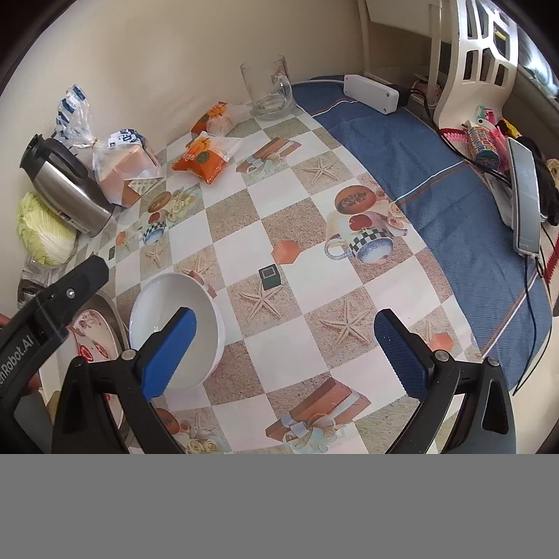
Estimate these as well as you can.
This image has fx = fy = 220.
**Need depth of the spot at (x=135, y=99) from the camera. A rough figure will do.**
28 cm or so.

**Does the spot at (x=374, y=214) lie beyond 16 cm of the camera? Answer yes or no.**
yes

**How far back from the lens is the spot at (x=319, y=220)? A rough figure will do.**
It's roughly 24 cm from the lens.

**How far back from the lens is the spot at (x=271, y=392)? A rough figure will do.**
About 17 cm from the camera.

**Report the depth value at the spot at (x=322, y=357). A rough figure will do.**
I'd say 18 cm.

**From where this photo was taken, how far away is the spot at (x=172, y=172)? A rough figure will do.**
About 34 cm.

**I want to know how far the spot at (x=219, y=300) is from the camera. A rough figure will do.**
Roughly 22 cm from the viewpoint.

